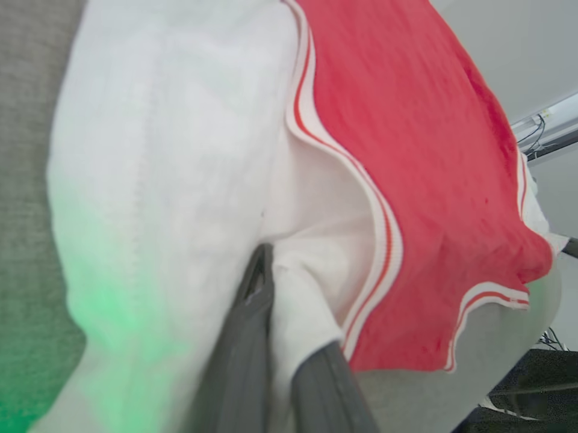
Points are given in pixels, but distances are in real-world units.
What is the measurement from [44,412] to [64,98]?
0.079 meters

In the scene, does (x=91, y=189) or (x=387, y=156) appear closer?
(x=91, y=189)

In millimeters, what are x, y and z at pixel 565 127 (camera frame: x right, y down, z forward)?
(1205, -388, 1308)

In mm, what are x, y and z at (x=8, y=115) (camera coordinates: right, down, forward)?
(-70, -25, 69)

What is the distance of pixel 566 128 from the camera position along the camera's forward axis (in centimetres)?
131.2

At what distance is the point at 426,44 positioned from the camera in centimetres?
23.9

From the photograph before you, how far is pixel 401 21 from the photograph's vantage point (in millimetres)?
221

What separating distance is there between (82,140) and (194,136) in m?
0.028

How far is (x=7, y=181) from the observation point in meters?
0.067

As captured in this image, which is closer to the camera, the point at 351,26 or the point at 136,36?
the point at 136,36

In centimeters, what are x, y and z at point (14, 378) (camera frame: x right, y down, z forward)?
(-6.4, 3.8, 6.5)

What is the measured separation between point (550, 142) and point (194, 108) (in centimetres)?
175.4

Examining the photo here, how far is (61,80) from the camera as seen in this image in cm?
7.6

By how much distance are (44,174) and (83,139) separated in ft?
0.044

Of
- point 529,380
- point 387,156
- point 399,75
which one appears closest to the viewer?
point 387,156

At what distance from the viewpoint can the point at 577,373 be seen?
73.2cm

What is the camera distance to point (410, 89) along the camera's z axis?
204 mm

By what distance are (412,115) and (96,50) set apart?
17.8 cm

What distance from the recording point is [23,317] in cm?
6.7

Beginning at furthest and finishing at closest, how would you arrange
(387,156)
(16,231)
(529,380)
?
(529,380) → (387,156) → (16,231)

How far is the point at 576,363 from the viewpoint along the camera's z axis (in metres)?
0.747

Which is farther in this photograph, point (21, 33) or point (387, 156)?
point (387, 156)
